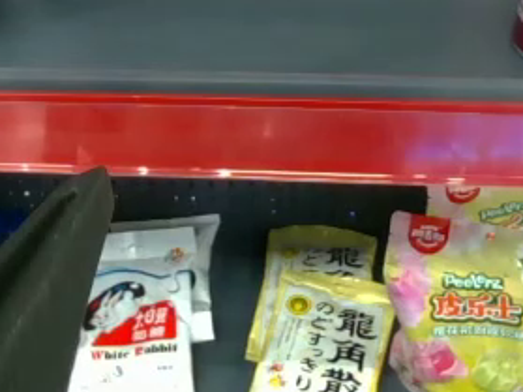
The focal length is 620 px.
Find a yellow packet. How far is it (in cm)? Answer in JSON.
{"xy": [313, 387], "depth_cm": 61.4}
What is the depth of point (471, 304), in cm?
54.4
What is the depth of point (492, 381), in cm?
58.7
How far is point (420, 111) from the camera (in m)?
0.274
